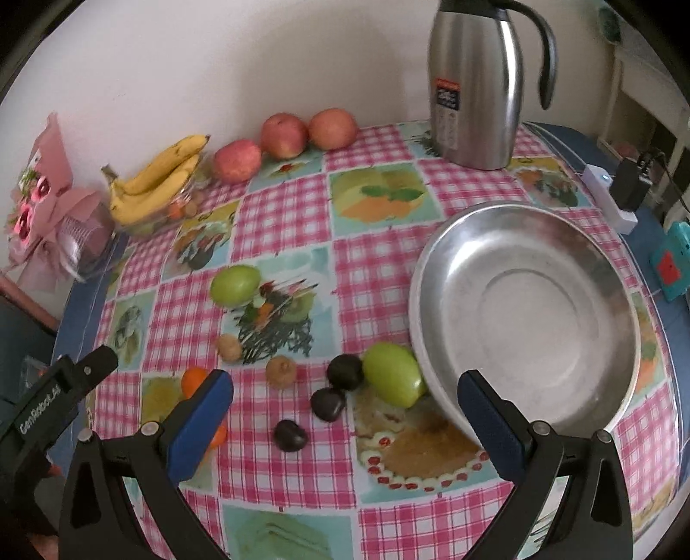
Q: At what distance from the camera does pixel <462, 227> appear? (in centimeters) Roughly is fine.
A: ~22 cm
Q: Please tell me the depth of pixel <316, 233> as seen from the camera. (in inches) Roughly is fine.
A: ~11 in
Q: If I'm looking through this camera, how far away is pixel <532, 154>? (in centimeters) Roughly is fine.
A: ~29 cm
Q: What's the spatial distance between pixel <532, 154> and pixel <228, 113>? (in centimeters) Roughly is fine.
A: ~50 cm
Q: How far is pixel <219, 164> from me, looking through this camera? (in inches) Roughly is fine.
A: ~13 in
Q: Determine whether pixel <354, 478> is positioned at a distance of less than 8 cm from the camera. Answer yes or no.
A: No
